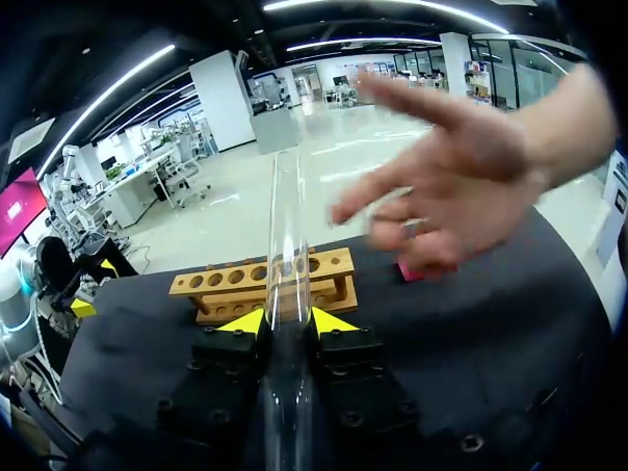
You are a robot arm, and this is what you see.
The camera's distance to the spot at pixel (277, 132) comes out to 3.5 m.
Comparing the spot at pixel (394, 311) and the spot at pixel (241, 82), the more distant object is the spot at pixel (241, 82).
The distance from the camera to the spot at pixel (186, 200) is 2.9 m.
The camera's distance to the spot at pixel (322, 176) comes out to 2.6 m.
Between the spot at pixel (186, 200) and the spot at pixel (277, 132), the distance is 1.9 m.
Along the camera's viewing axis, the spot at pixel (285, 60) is 4.9 m out.
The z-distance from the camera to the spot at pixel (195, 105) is 4.5 m.
